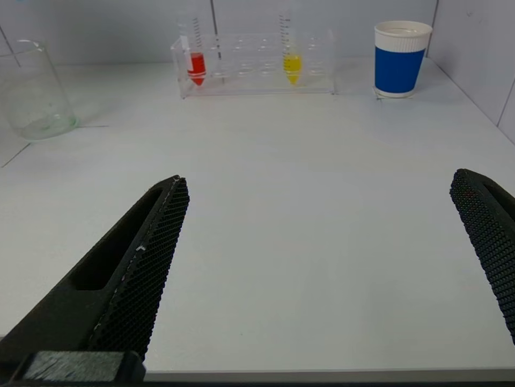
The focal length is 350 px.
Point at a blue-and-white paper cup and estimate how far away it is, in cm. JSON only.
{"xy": [403, 36], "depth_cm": 44.3}
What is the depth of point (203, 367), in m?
0.210
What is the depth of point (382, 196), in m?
0.332
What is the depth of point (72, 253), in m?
0.285
